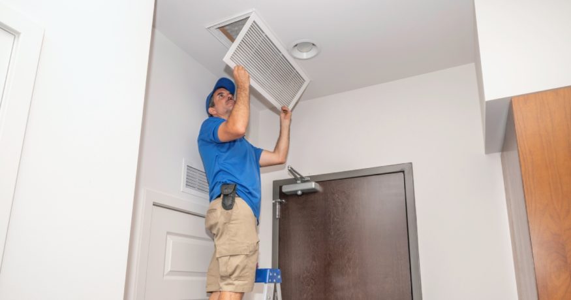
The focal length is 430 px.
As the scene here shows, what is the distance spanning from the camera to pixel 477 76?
238cm

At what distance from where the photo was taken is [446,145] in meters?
2.47

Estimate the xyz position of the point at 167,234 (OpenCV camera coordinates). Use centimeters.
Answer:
(-58, 42, 214)

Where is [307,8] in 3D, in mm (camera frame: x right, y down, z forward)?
(103, -673, 2076)

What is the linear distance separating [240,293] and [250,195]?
46cm

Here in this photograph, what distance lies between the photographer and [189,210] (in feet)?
7.54

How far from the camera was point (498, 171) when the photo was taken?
2305mm

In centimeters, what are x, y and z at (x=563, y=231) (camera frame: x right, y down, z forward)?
(89, 26, 139)

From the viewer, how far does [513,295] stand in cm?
210

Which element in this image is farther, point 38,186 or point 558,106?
point 558,106

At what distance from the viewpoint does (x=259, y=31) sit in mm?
2162

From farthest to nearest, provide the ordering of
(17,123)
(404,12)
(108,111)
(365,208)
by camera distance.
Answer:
(365,208)
(404,12)
(108,111)
(17,123)

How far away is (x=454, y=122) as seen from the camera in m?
2.49

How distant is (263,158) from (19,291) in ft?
5.34

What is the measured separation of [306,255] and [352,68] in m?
1.16

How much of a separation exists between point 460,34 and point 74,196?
1.96m

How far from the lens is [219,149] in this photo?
2.22 metres

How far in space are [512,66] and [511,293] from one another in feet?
3.71

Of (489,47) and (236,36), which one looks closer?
(489,47)

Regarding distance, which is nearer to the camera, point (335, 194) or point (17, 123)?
point (17, 123)

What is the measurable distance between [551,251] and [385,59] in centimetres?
143

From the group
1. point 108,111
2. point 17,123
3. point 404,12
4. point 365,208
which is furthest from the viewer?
point 365,208

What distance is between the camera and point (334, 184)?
2.71 metres
